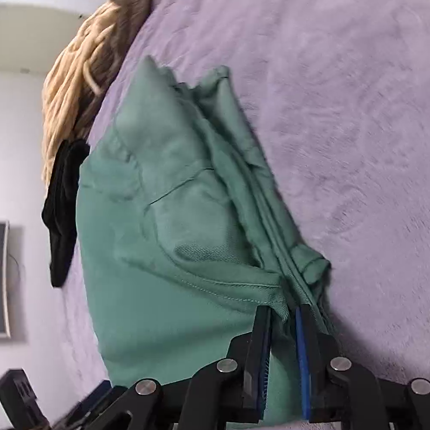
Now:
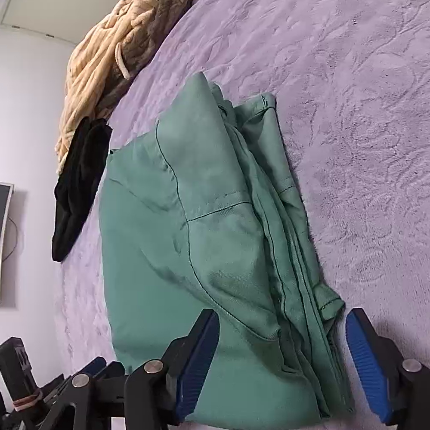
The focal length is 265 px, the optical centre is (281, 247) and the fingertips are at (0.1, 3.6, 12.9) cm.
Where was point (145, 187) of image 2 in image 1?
[110, 182]
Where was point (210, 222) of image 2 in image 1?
[174, 198]
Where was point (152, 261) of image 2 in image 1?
[123, 255]
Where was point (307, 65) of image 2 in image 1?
[255, 29]
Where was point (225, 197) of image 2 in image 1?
[186, 168]
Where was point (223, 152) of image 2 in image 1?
[178, 123]
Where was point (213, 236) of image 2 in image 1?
[179, 212]
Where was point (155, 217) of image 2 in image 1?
[121, 209]
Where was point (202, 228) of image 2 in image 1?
[167, 207]
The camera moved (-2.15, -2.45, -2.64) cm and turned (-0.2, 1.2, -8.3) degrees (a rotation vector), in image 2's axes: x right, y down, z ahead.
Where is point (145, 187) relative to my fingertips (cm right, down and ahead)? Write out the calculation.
Match in image 1: (110, 182)
Lens distortion: too large to triangulate
Depth ≈ 23.2 cm
Right of the camera ≈ -13.4 cm
Down from the camera ≈ -5.9 cm
From the fingertips = (right, down, depth) − fingertips = (-13.4, -5.9, 23.2) − (0.1, 3.6, 12.9) = (-13.5, -9.5, 10.3) cm
Between the fingers? no
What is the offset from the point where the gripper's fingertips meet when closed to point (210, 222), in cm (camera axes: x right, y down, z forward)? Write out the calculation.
Match in image 1: (174, 198)
Lens distortion: too large to triangulate
Depth ≈ 17.9 cm
Right of the camera = (x − centre x) × depth / focal length = (210 − 281) × 17.9 / 265 = -4.8 cm
Down from the camera = (y − centre y) × depth / focal length = (222 − 247) × 17.9 / 265 = -1.7 cm
From the fingertips = (right, down, depth) − fingertips = (-4.8, -1.7, 17.9) − (0.1, 3.6, 12.9) = (-4.9, -5.3, 5.0) cm
Between the fingers? no
